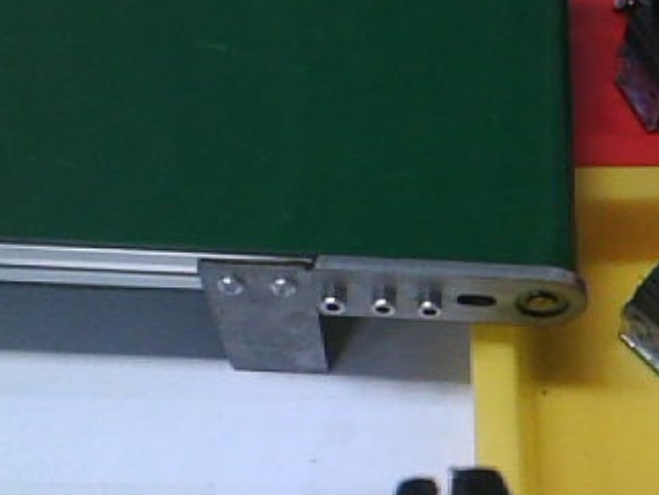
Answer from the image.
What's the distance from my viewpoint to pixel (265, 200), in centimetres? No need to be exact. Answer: about 30 centimetres
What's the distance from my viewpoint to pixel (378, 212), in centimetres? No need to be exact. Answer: about 30 centimetres
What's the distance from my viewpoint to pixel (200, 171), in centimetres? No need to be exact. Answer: about 31 centimetres
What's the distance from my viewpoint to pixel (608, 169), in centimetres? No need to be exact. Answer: about 35 centimetres
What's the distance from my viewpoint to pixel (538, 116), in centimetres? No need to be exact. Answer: about 32 centimetres
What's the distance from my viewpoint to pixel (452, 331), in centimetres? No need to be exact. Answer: about 36 centimetres
